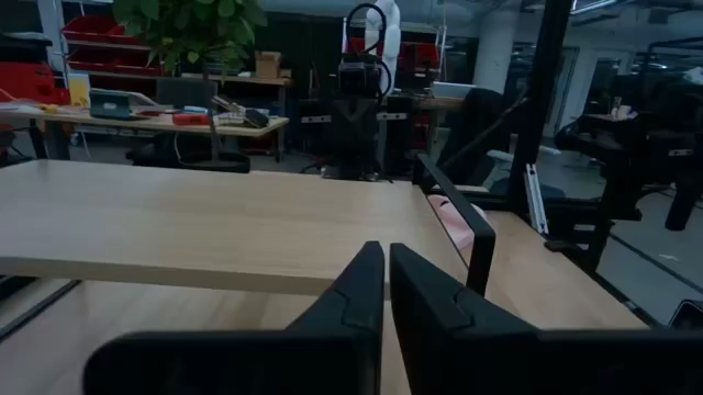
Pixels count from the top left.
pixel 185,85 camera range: 2.4 m.
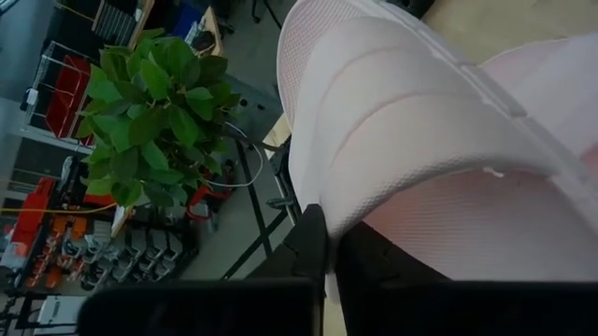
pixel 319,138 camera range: 0.1 m.
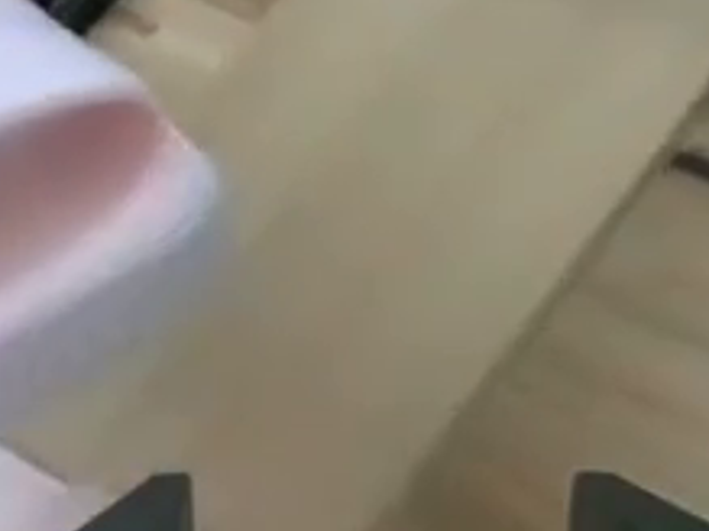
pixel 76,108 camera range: 0.2 m.
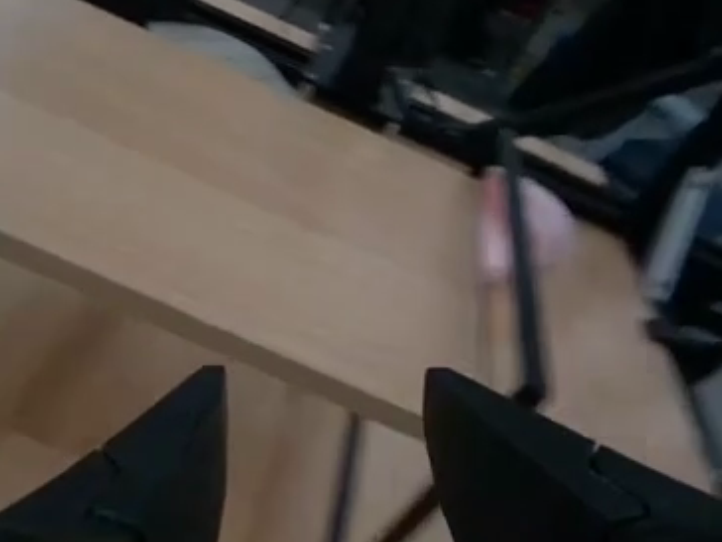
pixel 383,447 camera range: 0.4 m.
